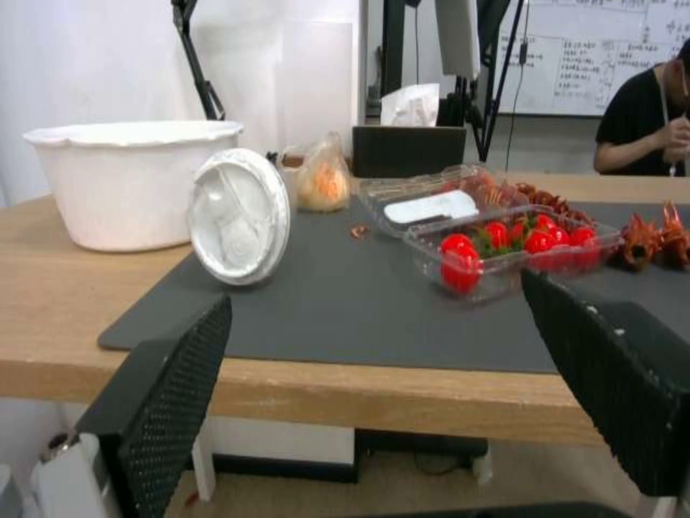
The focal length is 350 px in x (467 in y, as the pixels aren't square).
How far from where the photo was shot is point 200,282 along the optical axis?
1.073 feet

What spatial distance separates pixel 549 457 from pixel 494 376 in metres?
1.23

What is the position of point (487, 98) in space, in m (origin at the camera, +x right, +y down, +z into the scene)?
(0.975, -0.836, 2.355)

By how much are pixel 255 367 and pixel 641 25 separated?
3.04 m

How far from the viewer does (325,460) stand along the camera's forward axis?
1.13 meters

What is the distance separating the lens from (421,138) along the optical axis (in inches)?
27.93

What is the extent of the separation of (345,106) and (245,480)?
923mm

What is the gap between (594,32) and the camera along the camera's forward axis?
2249 millimetres

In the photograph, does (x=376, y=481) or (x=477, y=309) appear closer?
(x=477, y=309)

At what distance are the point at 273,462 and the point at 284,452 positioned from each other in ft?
0.15

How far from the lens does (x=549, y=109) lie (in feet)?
7.96

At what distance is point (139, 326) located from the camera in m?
0.26

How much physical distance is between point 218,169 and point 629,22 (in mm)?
2950

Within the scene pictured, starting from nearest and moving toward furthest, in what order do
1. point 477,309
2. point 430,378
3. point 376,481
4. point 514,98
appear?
point 430,378 < point 477,309 < point 376,481 < point 514,98

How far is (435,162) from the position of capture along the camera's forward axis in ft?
2.37

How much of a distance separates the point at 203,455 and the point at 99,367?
98.3 cm

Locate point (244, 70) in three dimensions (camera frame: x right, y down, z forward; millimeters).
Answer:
(-231, -335, 811)

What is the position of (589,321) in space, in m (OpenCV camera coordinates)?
(0.060, 0.011, 0.084)

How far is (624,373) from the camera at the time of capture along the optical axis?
7.3 centimetres

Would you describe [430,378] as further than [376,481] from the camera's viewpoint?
No

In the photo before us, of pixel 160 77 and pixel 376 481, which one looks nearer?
pixel 160 77

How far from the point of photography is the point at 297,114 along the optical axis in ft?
2.57

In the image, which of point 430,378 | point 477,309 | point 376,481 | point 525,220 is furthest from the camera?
point 376,481
